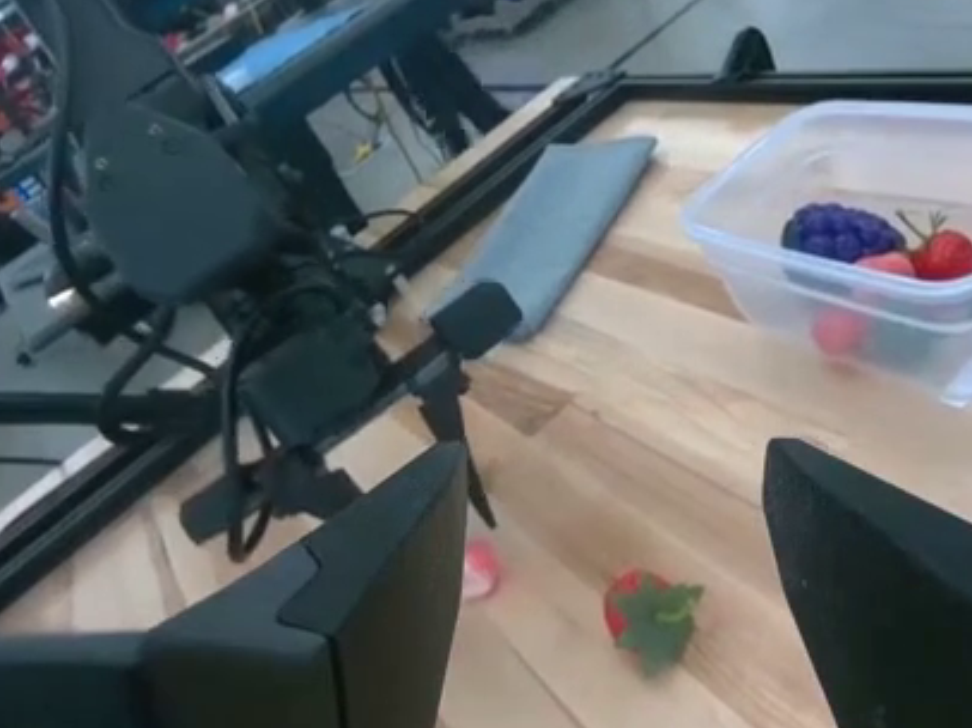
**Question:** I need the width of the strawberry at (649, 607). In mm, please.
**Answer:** 37

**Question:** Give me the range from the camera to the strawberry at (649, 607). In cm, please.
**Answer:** 31.6

